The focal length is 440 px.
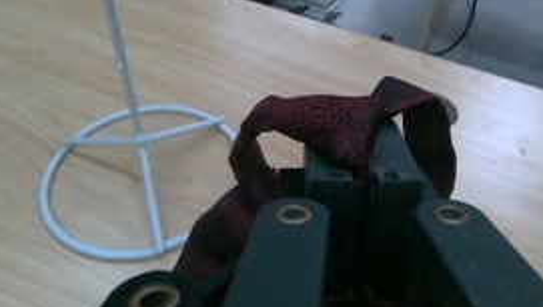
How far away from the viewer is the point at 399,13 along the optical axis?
174.5 cm

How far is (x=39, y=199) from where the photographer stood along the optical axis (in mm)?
302

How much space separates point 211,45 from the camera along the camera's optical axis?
43.1cm

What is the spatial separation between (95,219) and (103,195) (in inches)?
0.76

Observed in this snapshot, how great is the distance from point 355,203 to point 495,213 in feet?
0.823

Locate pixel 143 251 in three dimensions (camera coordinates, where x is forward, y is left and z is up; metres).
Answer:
(0.269, 0.075, -0.057)

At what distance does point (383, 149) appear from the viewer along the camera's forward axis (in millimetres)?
88

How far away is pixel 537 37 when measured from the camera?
165.8 centimetres

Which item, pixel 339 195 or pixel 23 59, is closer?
pixel 339 195

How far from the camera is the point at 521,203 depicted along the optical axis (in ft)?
0.964

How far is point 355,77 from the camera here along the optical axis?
39.6 centimetres

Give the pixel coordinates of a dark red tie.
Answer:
(339,125)

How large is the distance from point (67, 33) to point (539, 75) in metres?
1.581

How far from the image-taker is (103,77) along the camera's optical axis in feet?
1.292

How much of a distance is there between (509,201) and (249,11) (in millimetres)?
327

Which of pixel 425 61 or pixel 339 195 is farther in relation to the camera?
pixel 425 61

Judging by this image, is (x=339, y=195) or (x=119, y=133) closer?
(x=339, y=195)

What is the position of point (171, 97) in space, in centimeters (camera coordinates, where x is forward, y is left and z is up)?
(37.5, 8.3, 4.8)
